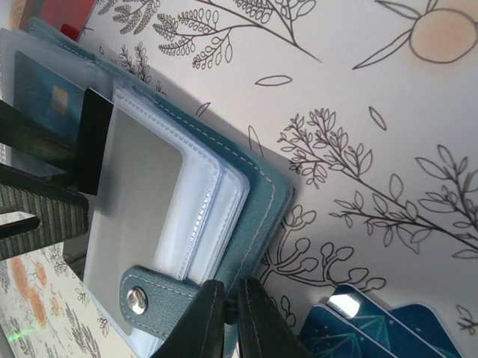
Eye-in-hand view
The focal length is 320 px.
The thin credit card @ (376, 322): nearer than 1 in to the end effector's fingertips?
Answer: No
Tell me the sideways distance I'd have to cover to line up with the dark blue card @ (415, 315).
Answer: 4 cm to the right
